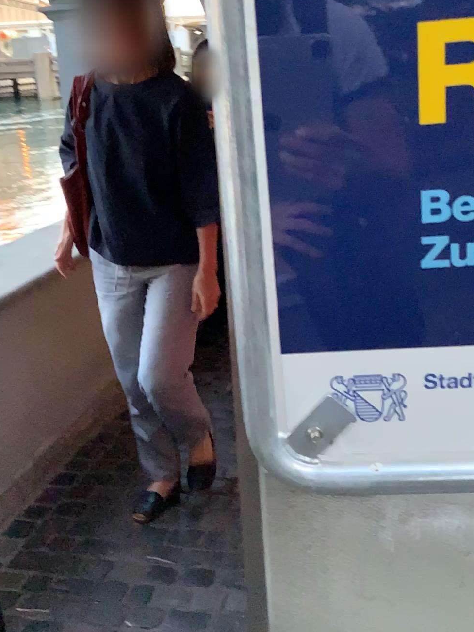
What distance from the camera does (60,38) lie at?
135 inches

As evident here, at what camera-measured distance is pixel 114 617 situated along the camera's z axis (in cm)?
207

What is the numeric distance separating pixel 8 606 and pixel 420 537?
126 centimetres

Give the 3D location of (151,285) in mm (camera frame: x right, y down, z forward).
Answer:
(-246, -86, 2243)

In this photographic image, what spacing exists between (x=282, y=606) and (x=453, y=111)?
42.8 inches

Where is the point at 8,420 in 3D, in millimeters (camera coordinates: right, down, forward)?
(-712, 326, 2501)

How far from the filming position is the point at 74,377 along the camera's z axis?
290 cm

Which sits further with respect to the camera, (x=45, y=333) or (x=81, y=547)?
(x=45, y=333)

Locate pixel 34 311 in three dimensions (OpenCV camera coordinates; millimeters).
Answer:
(-667, -16, 2607)

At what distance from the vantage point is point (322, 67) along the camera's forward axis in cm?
54

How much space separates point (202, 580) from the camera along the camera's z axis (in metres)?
2.19

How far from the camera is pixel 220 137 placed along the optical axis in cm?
108

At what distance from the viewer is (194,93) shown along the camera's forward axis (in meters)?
2.06

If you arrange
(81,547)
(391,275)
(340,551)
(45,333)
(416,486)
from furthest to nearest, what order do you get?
(45,333) > (81,547) > (340,551) > (416,486) > (391,275)

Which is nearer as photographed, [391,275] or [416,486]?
[391,275]

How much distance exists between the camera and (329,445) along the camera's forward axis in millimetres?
643

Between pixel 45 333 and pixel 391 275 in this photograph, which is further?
pixel 45 333

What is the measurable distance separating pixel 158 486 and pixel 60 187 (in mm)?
972

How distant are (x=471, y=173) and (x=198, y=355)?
180 centimetres

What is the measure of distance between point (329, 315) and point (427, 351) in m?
0.08

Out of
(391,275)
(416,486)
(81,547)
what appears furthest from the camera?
(81,547)

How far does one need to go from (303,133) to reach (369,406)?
8.8 inches

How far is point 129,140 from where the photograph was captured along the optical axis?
2114mm
